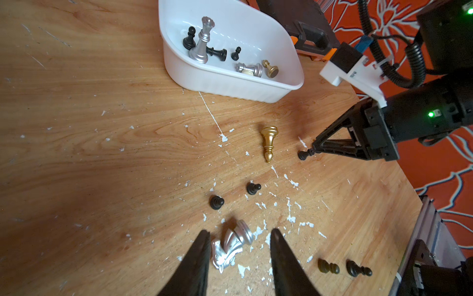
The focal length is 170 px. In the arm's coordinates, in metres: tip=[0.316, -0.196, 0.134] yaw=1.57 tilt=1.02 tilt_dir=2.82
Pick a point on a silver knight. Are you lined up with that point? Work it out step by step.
Silver knight: at (230, 245)
Spot straight below the gripper: (192, 236)
Offset right in the picture ~ 0.042 m
Offset up in the picture ~ -0.010 m
Picture right, in the arm's axes = (cos(yaw), sin(yaw)) = (cos(1.57), sin(1.57)) = (0.001, 1.000)
Picture up, in the arm's axes = (-sin(yaw), cos(yaw)) = (-1.000, 0.001)
Move = offset right * picture right + offset up * picture up = 0.042 * (0.001, 1.000) + (-0.010) * (-1.000, 0.001) = (0.010, 0.042) m
New position = tip + move = (0.316, -0.196) + (0.010, 0.042) = (0.326, -0.154) m
Distance to move = sqrt(0.010**2 + 0.042**2) = 0.043 m
Lined up (within 0.02 m)? 0.043 >= 0.02, so no
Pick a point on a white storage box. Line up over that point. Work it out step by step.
White storage box: at (230, 86)
Spot straight below the gripper: (192, 236)
Offset right in the picture ~ 0.027 m
Offset up in the picture ~ 0.188 m
Picture right, in the arm's axes = (cos(yaw), sin(yaw)) = (cos(1.57), sin(1.57)) = (0.001, 1.000)
Picture up, in the arm's axes = (-sin(yaw), cos(yaw)) = (-1.000, 0.001)
Move = offset right * picture right + offset up * picture up = 0.027 * (0.001, 1.000) + 0.188 * (-1.000, 0.001) = (-0.188, 0.027) m
New position = tip + move = (0.316, -0.196) + (-0.188, 0.027) = (0.128, -0.169) m
Distance to move = sqrt((-0.188)**2 + 0.027**2) = 0.190 m
Already lined up (within 0.02 m)? 0.190 >= 0.02, so no
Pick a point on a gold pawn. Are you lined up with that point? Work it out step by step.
Gold pawn: at (271, 69)
Spot straight below the gripper: (192, 236)
Offset right in the picture ~ 0.122 m
Offset up in the picture ~ 0.286 m
Picture right, in the arm's axes = (cos(yaw), sin(yaw)) = (cos(1.57), sin(1.57)) = (0.001, 1.000)
Picture up, in the arm's axes = (-sin(yaw), cos(yaw)) = (-1.000, 0.001)
Move = offset right * picture right + offset up * picture up = 0.122 * (0.001, 1.000) + 0.286 * (-1.000, 0.001) = (-0.286, 0.122) m
New position = tip + move = (0.316, -0.196) + (-0.286, 0.122) = (0.030, -0.074) m
Distance to move = sqrt((-0.286)**2 + 0.122**2) = 0.311 m
Lined up (within 0.02 m)? 0.311 >= 0.02, so no
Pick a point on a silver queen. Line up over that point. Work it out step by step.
Silver queen: at (203, 40)
Spot straight below the gripper: (192, 236)
Offset right in the picture ~ -0.025 m (measured parallel to the ground, though from here the point appears right of the landing spot)
Offset up in the picture ~ 0.242 m
Picture right, in the arm's axes = (cos(yaw), sin(yaw)) = (cos(1.57), sin(1.57)) = (0.001, 1.000)
Picture up, in the arm's axes = (-sin(yaw), cos(yaw)) = (-1.000, 0.001)
Move = offset right * picture right + offset up * picture up = -0.025 * (0.001, 1.000) + 0.242 * (-1.000, 0.001) = (-0.242, -0.025) m
New position = tip + move = (0.316, -0.196) + (-0.242, -0.025) = (0.074, -0.221) m
Distance to move = sqrt((-0.242)**2 + (-0.025)**2) = 0.243 m
Already lined up (within 0.02 m)? 0.243 >= 0.02, so no
